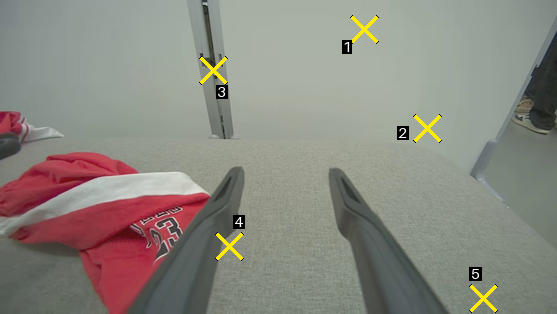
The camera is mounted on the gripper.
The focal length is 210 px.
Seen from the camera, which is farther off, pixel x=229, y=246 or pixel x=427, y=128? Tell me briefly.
That would be pixel x=427, y=128.

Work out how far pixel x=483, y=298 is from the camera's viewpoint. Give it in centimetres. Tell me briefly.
Looks like 17.8 cm.

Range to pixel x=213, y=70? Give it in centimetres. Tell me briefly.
About 66.0 cm.

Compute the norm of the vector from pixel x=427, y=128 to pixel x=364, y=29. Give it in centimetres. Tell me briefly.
Around 39.6 cm, point to point.

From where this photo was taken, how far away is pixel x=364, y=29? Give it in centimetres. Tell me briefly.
It's roughly 58.9 cm from the lens.

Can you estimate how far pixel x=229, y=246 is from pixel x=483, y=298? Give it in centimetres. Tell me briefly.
~23.5 cm

